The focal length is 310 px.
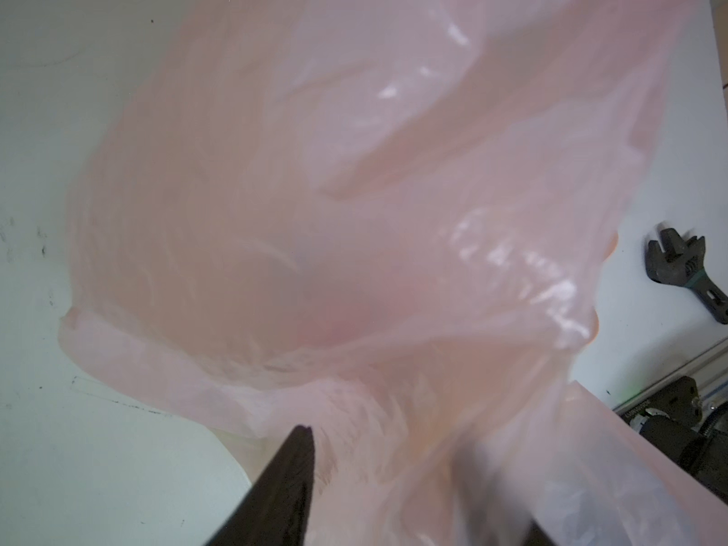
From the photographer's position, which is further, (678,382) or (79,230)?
(678,382)

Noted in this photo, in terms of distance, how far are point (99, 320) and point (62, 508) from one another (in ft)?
0.569

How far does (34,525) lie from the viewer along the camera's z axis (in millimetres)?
303

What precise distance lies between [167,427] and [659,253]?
0.594 metres

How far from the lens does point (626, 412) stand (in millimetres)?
389

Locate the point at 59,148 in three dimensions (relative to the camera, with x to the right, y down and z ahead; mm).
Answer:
(-258, -100, 277)

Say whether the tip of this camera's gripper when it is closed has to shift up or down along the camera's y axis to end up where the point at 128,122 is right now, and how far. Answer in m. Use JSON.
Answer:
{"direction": "up", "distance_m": 0.174}

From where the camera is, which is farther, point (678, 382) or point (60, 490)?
point (678, 382)

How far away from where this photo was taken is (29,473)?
0.979 ft

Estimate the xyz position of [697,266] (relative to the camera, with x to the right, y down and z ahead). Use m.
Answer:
(0.439, -0.007, 0.370)

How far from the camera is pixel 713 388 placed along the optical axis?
411 mm

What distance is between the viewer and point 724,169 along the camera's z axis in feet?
1.249

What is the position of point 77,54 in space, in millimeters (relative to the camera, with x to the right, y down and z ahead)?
(-239, -172, 272)

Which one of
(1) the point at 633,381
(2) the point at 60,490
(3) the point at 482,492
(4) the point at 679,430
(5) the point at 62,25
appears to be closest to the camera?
(3) the point at 482,492

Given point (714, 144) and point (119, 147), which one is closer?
point (119, 147)

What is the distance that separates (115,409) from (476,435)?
339 millimetres

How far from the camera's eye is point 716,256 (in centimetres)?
39.1

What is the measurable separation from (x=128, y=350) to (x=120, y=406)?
5.3cm

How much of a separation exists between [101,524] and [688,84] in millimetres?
807

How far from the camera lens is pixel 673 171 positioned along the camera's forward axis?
36.8 centimetres

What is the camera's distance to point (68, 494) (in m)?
0.305

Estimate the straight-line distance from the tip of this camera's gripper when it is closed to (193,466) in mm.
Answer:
314

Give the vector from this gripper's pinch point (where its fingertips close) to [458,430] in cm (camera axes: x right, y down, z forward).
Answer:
(7.4, 7.5, 15.8)

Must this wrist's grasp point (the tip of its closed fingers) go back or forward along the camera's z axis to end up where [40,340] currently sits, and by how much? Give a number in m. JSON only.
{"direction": "forward", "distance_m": 0.194}

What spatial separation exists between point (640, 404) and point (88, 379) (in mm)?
641

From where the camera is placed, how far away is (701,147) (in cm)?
37.1

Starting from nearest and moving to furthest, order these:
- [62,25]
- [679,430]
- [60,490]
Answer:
[62,25]
[60,490]
[679,430]
